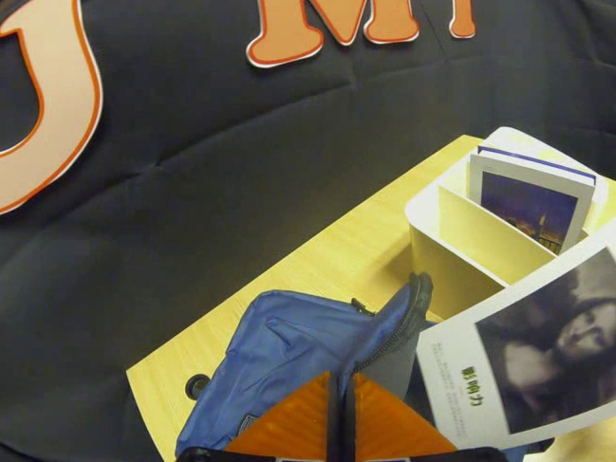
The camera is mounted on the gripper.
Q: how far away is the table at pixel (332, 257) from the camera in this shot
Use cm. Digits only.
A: 56.3
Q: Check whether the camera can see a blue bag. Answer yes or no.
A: yes
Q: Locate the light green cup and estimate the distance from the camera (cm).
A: not in view
